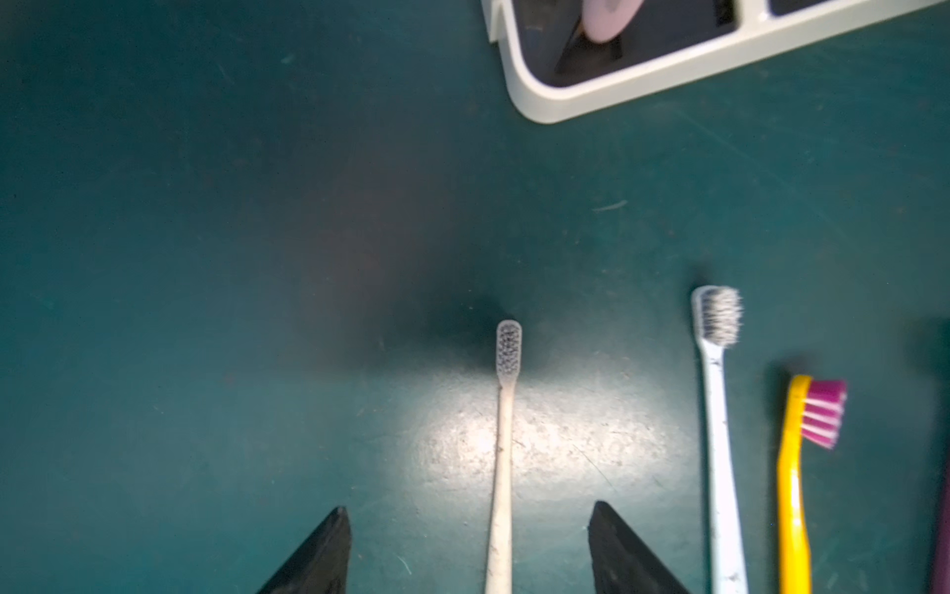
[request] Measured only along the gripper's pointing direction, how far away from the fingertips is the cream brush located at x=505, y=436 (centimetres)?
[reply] Roughly 4.8 centimetres ahead of the tips.
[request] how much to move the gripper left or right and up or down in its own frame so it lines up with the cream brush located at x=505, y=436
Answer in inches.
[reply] Aligning the claw with the cream brush located at x=505, y=436 in the gripper's frame takes 0.7 inches to the right and 0.8 inches down.
